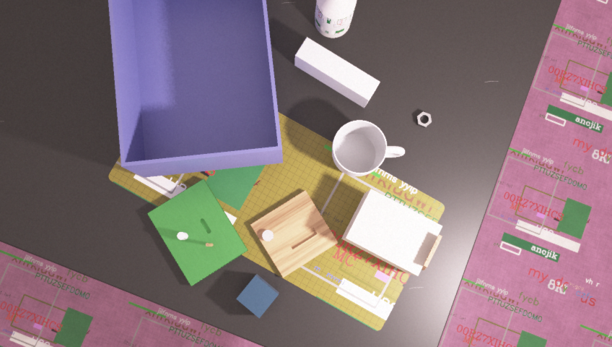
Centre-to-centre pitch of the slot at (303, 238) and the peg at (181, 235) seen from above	0.163 m
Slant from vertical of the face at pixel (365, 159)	90°
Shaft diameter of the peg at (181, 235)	0.010 m
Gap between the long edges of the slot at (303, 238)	0.011 m
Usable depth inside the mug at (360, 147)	0.064 m
